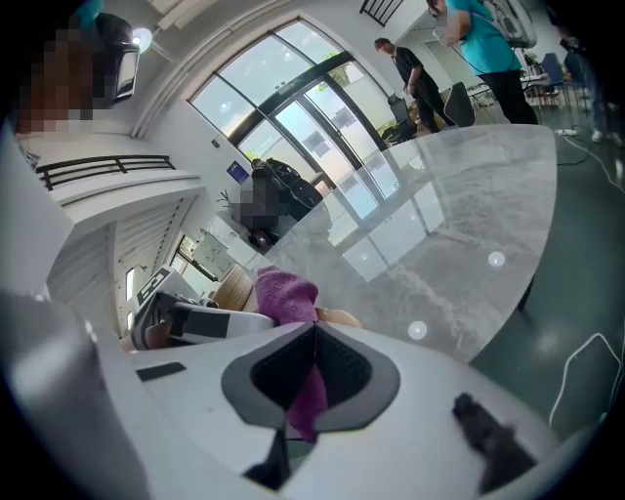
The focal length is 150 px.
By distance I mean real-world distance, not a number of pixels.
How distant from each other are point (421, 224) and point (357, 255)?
0.106 m

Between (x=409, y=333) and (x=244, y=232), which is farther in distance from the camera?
(x=244, y=232)

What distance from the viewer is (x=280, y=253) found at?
21.48 inches

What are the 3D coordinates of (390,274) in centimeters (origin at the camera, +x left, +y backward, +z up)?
(-8.9, -16.4, -2.8)

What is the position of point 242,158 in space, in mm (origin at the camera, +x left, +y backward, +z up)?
(1522, -2622, 1944)

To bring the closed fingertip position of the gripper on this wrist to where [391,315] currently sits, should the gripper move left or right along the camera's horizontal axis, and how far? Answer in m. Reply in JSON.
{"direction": "right", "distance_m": 0.081}

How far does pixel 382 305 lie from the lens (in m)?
0.144

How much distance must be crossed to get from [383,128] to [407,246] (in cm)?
416.7

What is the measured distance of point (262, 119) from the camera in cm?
251.1

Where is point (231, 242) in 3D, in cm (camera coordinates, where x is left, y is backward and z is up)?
(175.7, -287.3, 18.2)

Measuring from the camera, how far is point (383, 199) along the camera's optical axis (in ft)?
0.979

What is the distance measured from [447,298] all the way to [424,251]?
0.065m

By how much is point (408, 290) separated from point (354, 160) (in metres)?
3.755

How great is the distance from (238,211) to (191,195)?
1.438 meters

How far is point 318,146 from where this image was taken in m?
2.943

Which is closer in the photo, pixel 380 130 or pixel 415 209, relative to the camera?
pixel 415 209

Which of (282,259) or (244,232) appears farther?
(244,232)

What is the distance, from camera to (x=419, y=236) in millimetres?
168

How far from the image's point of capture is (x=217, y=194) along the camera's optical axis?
9.347 feet

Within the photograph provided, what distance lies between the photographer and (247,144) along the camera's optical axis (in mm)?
2737

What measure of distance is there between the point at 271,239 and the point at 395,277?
2692 millimetres

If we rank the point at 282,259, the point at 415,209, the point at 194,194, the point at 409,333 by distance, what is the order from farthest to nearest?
the point at 194,194 → the point at 282,259 → the point at 415,209 → the point at 409,333

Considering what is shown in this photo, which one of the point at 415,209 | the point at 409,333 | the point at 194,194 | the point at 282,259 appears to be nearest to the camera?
the point at 409,333

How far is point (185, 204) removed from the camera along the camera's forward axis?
2762 mm

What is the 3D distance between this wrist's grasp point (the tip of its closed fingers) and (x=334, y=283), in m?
0.123

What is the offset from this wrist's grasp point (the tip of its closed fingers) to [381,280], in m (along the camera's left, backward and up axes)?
(-0.087, -0.062, 0.017)
